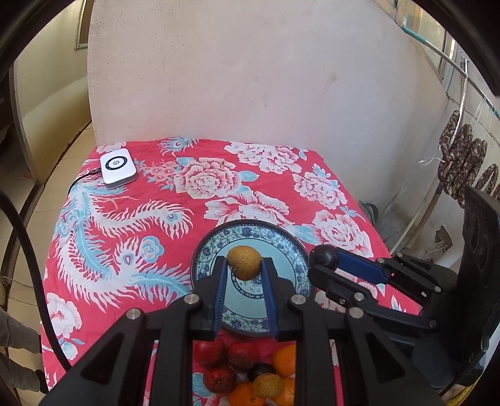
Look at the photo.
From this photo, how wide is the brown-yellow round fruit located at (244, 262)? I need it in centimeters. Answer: It measures about 2.1 cm.
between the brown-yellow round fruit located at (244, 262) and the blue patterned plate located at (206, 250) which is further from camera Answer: Farther: the blue patterned plate
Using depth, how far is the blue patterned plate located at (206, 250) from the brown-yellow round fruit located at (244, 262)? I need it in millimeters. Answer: The distance is about 109 mm.
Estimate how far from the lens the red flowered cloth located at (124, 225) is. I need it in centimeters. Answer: Roughly 22.0 cm from the viewpoint.
